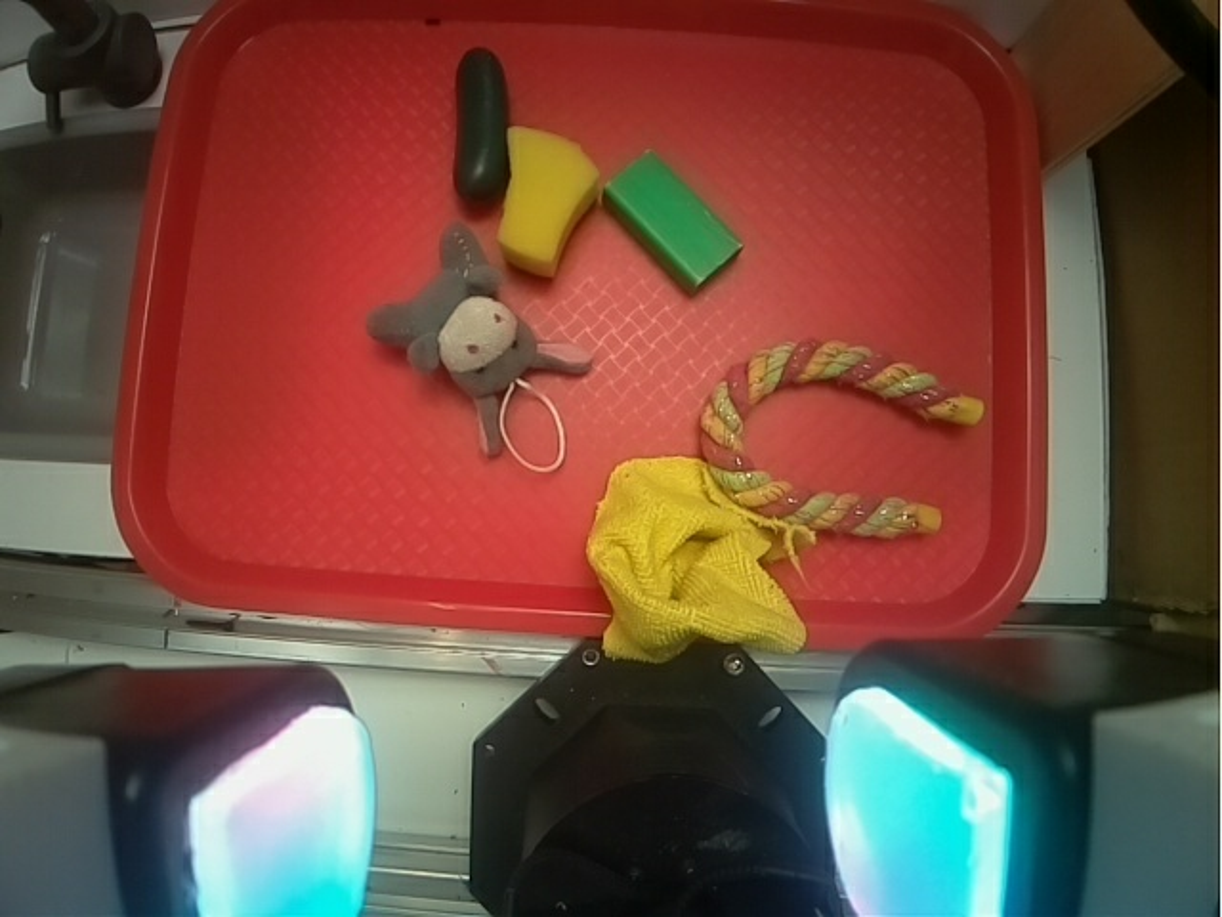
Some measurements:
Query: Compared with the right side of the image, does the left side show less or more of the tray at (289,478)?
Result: more
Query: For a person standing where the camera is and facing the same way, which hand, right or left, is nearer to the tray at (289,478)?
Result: left
